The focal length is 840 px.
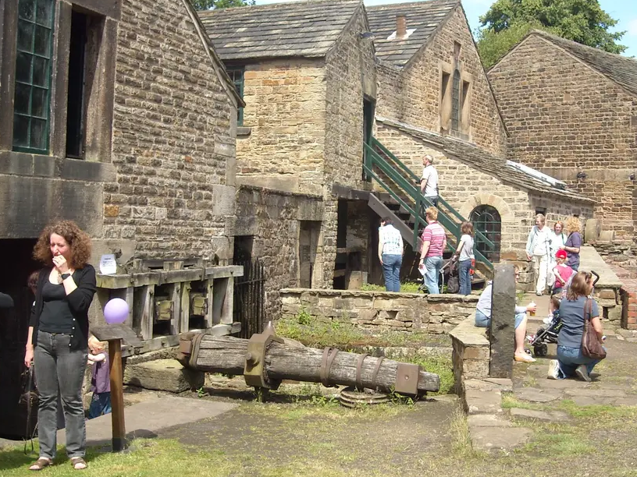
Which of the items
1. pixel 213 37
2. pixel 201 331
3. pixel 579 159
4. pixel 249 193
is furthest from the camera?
pixel 579 159

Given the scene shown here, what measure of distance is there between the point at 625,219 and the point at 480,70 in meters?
6.86

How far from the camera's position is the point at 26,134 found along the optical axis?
28.9ft

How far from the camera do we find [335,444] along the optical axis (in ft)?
22.6

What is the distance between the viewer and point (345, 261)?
1947cm

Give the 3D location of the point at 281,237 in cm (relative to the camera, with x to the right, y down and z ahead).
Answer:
(-68, -2, 1538)

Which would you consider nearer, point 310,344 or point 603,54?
point 310,344

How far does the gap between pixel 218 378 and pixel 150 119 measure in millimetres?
3447

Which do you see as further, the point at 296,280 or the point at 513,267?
the point at 296,280

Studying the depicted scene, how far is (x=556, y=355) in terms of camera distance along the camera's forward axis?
33.6 ft

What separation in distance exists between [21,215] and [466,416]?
4817 mm

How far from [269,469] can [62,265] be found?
203cm

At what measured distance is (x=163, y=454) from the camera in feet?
20.9

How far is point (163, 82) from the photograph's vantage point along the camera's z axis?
35.8 feet

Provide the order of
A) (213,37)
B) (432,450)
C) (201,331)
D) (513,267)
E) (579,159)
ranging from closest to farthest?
(432,450) < (513,267) < (201,331) < (213,37) < (579,159)

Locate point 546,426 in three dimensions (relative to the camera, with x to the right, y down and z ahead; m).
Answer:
(1.84, 1.52, 6.70)

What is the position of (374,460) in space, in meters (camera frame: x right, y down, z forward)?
(0.42, 1.67, 6.27)

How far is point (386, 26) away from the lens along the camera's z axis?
2373 centimetres

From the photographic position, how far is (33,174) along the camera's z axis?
8.71 metres

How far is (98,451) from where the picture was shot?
641 cm

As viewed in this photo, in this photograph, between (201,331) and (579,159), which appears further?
(579,159)

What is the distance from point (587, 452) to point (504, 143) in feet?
73.9

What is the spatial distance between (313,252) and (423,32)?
28.1ft
